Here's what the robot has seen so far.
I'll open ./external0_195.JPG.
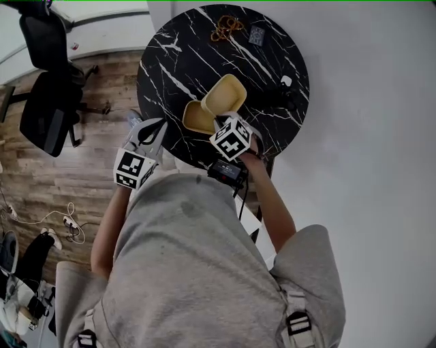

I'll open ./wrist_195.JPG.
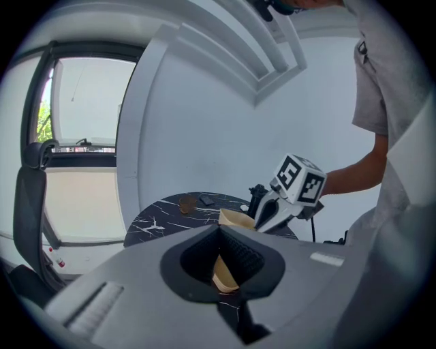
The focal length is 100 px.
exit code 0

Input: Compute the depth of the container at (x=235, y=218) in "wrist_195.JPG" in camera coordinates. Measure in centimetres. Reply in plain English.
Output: It's about 34.0 cm away.
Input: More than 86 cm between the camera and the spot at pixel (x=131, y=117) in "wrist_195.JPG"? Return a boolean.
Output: False
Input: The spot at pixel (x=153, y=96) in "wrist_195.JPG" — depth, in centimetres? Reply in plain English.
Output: That's 42.3 cm.
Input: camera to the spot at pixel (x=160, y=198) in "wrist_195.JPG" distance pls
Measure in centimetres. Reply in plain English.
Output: About 61.5 cm.
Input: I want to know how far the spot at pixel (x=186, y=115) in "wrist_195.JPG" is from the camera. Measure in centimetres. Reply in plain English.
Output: Roughly 57.8 cm from the viewpoint.
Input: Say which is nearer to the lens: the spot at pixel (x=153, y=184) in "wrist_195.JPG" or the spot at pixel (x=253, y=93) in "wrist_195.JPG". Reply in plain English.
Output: The spot at pixel (x=153, y=184) in "wrist_195.JPG" is nearer the lens.
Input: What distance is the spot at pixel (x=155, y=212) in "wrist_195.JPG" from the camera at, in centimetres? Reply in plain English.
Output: Roughly 45.6 cm.
